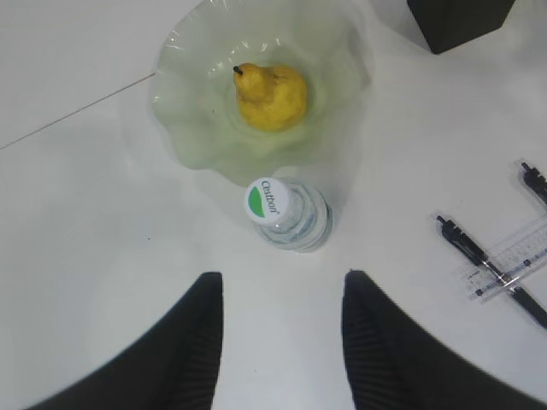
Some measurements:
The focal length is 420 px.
<question>depth of the spot at pixel (127, 68)</question>
<answer>roughly 20.8 inches</answer>
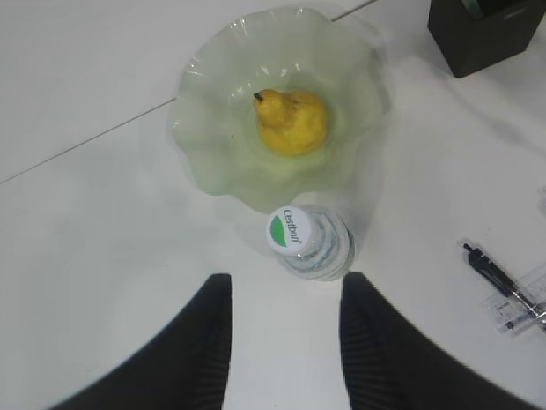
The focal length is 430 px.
<question>depth of the spot at pixel (147, 204)</question>
<answer>roughly 20.1 inches</answer>
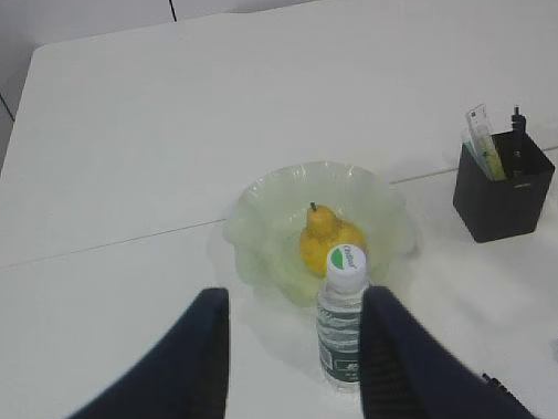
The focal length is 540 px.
<question>depth of the spot at pixel (43, 118)</question>
<answer>roughly 36.8 inches</answer>
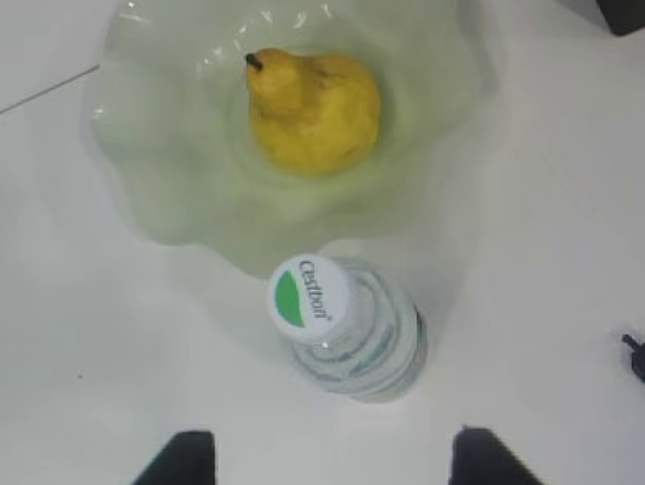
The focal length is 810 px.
<question>depth of the spot at pixel (586, 482)</question>
<answer>roughly 16.2 inches</answer>
